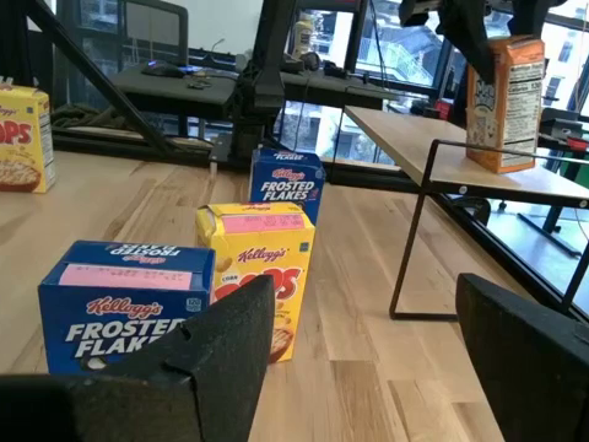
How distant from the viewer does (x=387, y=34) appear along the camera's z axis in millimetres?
3303

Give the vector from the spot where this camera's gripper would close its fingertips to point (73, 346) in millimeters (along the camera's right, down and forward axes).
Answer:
(-124, 40, 88)

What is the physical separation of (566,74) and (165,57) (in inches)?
141.00

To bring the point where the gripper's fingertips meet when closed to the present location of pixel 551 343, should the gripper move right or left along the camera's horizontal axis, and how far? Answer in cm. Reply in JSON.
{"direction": "right", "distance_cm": 2.2}

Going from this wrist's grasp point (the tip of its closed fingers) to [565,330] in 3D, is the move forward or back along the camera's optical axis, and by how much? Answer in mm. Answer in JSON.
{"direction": "back", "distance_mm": 41}

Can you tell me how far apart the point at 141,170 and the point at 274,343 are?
0.473 meters

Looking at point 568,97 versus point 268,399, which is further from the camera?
point 568,97

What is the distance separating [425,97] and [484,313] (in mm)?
3808

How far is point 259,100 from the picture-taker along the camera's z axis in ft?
2.185

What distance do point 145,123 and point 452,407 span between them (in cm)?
63.6

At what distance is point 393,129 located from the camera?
0.542 metres

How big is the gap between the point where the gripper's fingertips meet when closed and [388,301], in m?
0.330

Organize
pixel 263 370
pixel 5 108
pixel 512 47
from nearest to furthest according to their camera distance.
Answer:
pixel 263 370, pixel 512 47, pixel 5 108

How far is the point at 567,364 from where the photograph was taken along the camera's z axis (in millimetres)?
59

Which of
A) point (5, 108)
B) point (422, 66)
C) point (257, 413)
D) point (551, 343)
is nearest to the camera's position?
point (551, 343)

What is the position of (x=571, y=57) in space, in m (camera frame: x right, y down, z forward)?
(2.571, -1.527, 3.437)

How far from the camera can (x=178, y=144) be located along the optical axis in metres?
0.786

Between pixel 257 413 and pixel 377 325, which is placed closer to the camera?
pixel 257 413

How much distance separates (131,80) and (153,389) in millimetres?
1198

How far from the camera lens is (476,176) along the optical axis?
0.368 m

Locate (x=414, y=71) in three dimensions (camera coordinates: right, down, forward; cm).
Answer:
(106.9, -132.8, 344.7)

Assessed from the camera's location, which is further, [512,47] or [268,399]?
[512,47]

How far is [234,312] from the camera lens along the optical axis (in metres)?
0.082

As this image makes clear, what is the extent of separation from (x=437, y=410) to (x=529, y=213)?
12.423 ft

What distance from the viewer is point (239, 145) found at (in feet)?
2.399

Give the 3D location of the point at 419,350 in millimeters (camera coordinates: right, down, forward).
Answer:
(114, 118, 353)

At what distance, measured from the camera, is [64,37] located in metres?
0.630
